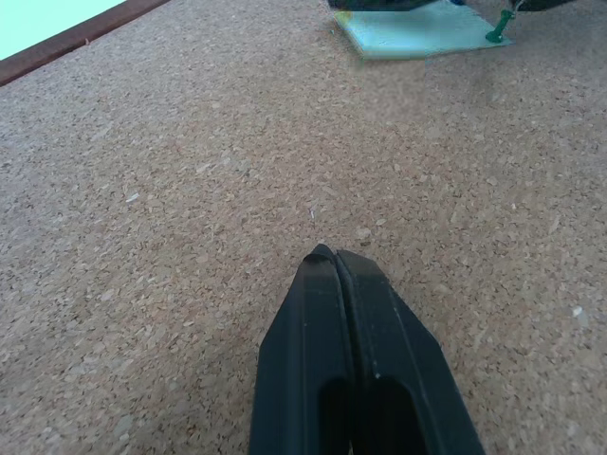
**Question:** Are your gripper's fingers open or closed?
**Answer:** Closed, or very nearly so.

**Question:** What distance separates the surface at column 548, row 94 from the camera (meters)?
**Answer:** 0.148 m

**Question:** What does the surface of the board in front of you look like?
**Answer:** It has a speckled, grainy cork texture in tan and brown.

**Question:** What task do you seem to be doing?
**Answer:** Possibly working with items pinned to a board.

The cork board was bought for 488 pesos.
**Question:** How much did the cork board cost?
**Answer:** The cork board cost 488 pesos.

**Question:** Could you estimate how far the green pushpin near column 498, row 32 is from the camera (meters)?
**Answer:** 0.168 m

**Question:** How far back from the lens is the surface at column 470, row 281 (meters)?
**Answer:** 0.102 m

